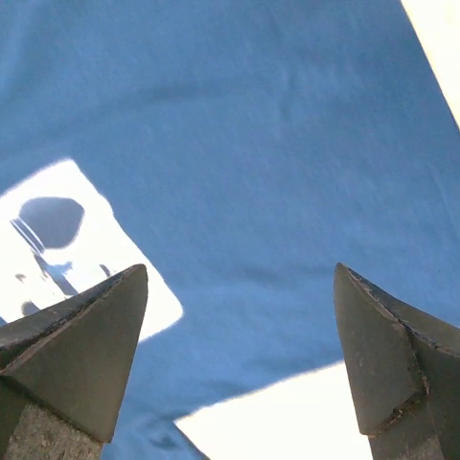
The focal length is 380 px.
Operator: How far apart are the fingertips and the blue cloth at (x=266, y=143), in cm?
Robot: 15.8 centimetres
